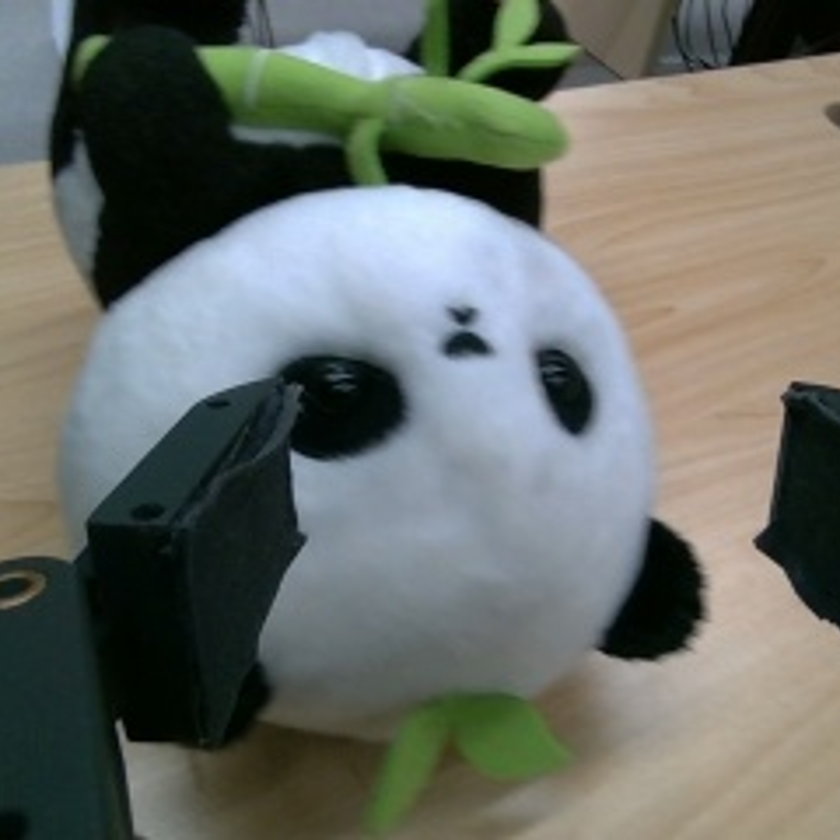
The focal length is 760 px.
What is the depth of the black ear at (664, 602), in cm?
18.5
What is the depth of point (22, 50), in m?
1.70
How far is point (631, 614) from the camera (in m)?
0.18
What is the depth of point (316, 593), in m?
0.14
